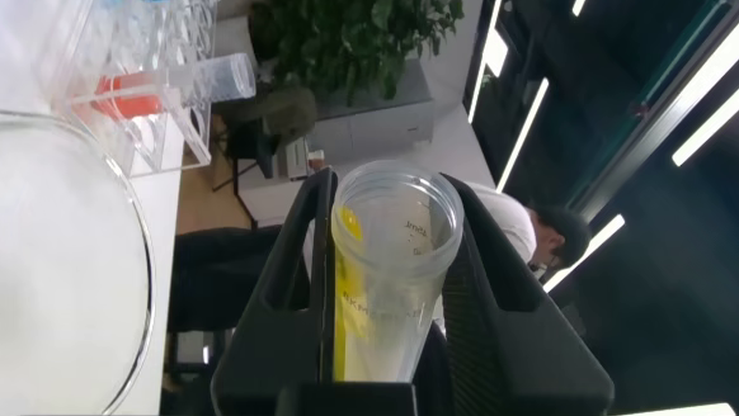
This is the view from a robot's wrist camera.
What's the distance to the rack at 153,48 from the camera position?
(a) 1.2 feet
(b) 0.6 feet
(a)

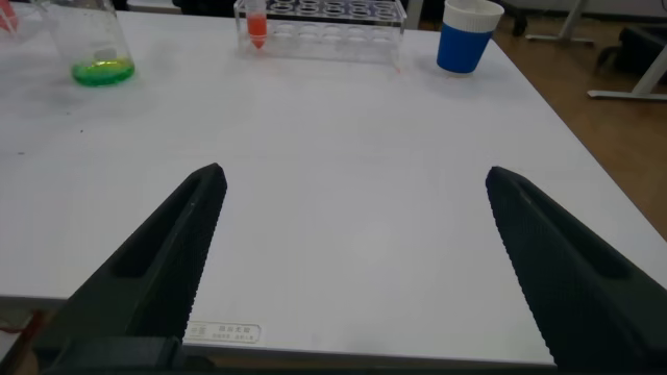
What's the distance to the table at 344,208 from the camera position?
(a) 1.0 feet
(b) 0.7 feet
(a)

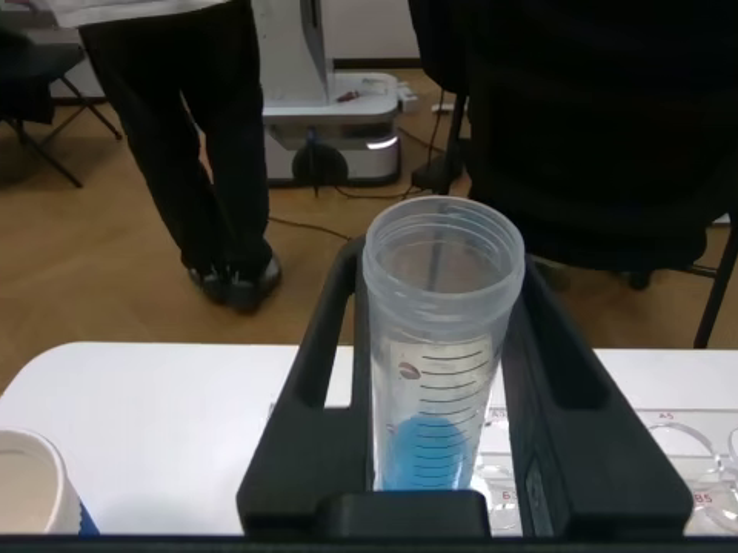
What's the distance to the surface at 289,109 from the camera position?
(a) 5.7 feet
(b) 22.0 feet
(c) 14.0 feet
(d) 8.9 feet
(a)

